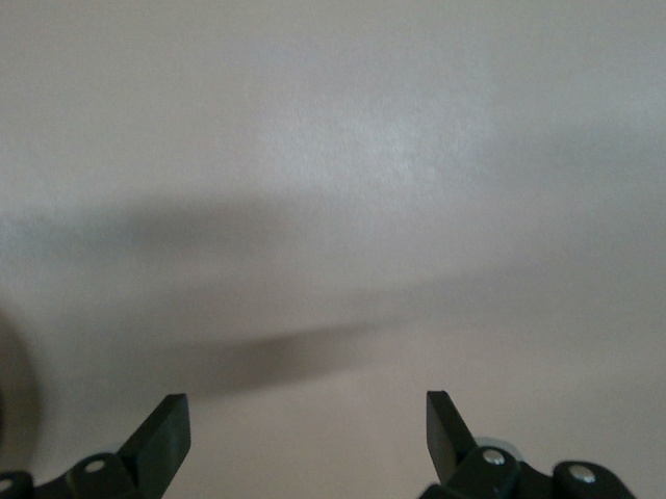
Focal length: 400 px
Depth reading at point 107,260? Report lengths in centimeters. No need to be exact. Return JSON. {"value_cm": 23}
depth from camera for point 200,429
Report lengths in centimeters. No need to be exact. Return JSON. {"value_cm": 25}
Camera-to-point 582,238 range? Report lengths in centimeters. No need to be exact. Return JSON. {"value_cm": 26}
